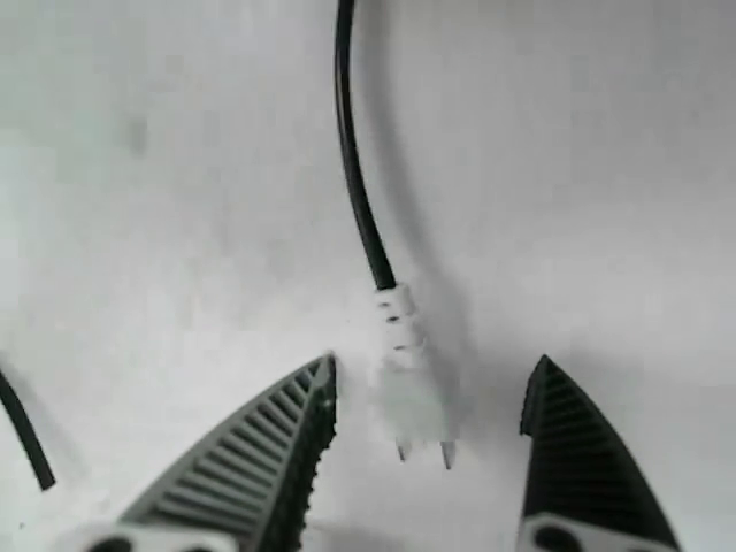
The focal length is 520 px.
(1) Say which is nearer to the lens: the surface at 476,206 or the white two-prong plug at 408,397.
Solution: The surface at 476,206
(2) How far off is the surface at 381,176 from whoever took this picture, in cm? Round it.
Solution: 12 centimetres
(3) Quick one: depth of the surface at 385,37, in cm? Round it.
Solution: 11 centimetres
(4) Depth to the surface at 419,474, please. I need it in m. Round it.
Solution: 0.15 metres
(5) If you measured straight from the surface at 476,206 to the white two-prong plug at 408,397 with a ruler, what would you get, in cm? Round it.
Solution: 6 centimetres
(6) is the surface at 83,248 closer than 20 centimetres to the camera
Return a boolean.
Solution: True
